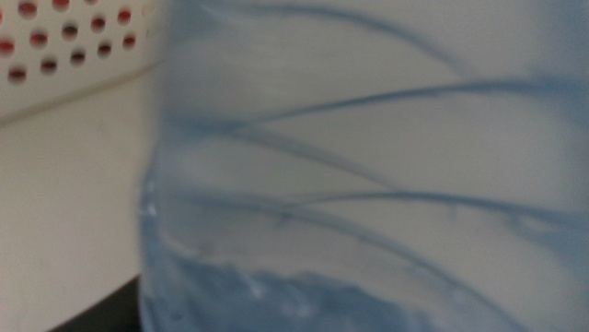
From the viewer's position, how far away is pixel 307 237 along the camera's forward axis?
158 mm

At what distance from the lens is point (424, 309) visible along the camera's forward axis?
0.135 meters

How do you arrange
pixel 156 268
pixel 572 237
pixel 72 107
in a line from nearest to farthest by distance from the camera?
pixel 156 268 < pixel 572 237 < pixel 72 107

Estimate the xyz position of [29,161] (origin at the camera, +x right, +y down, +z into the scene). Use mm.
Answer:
(-114, -1, 180)

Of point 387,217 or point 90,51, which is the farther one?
point 90,51

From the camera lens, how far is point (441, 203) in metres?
0.189

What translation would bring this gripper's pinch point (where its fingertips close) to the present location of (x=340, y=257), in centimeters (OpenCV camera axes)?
(1.0, 0.2, 3.1)

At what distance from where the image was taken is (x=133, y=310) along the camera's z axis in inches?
3.22

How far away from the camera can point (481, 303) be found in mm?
91

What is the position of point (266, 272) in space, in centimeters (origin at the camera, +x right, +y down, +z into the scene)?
(-0.9, 3.3, 12.9)

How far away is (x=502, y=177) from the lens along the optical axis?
20.1cm

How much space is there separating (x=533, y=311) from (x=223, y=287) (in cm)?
7.7

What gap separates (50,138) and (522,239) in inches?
8.41

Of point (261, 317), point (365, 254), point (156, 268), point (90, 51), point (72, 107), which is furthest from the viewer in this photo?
point (90, 51)

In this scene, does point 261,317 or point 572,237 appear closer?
point 261,317

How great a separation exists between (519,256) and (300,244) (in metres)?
0.094

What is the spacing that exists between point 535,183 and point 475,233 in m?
0.047

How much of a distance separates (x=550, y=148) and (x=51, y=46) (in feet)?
0.852

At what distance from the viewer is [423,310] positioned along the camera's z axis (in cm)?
13.5

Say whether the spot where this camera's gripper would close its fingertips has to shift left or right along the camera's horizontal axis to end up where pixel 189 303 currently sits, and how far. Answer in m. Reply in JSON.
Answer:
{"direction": "left", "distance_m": 0.035}

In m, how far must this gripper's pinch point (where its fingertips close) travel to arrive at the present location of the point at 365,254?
0.043

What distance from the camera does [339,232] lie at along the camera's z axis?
0.543 feet

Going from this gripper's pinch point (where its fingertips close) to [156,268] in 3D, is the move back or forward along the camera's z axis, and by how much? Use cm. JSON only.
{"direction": "back", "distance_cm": 2.0}

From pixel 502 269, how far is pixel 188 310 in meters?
0.125

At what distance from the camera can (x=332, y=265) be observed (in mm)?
144

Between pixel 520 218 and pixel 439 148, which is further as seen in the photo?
pixel 439 148

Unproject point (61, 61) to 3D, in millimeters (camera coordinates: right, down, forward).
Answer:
(-122, -54, 218)
